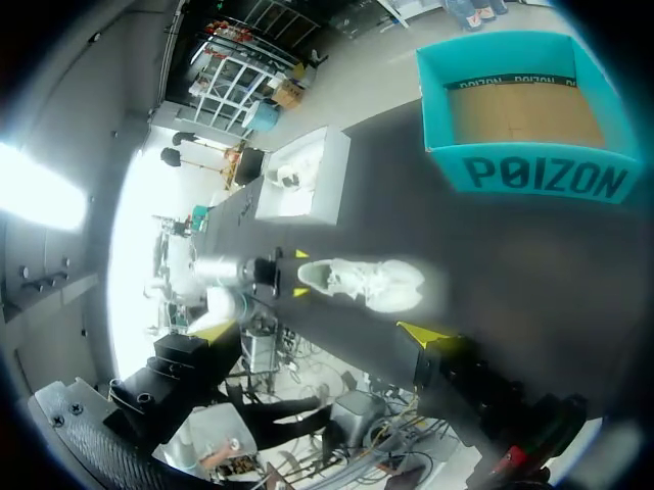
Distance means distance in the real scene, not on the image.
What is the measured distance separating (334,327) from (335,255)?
197mm

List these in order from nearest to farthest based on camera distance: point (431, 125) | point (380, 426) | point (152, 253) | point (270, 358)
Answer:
point (431, 125) → point (380, 426) → point (152, 253) → point (270, 358)

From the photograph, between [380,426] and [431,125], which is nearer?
[431,125]

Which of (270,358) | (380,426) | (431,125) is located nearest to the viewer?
(431,125)

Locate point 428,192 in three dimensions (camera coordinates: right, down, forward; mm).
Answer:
(230, -114, 408)

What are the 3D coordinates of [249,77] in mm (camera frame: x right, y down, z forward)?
(-1367, -3288, 3073)

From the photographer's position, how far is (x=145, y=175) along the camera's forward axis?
3.224 metres

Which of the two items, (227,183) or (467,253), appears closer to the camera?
(467,253)

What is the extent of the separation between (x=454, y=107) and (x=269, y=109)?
3623 mm

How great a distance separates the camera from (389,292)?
0.372 m

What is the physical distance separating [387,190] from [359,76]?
7.354 ft

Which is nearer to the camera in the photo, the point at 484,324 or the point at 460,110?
the point at 484,324

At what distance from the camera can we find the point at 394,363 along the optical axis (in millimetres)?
398

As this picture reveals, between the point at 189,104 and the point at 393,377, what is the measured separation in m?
5.776

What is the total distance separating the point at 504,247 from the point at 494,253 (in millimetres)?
23

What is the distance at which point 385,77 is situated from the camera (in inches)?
60.66

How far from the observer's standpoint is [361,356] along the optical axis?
1.541ft

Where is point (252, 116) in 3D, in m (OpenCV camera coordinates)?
(-1.120, -2.154, 3.004)

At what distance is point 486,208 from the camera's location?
30.5cm

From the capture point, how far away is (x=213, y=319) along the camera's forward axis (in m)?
0.579

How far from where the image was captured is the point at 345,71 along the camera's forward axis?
202.9 centimetres

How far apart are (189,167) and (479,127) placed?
16.252ft

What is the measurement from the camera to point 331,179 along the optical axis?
0.588m
